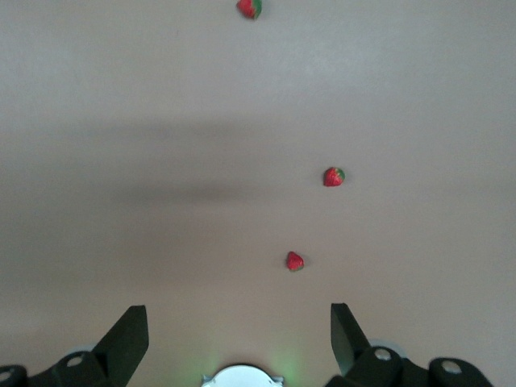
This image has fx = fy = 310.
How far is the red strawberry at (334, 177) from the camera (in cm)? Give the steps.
Actual span ≈ 3.4 cm
Opposite edges: (324, 177), (344, 177)
Span in pixels = 344 − 324 = 20 px
Distance = focal length × actual span ÷ span in pixels = 310 × 3.4 ÷ 20 = 52.7 cm
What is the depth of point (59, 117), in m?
0.52
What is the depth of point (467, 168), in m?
0.54
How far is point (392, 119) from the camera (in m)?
0.52
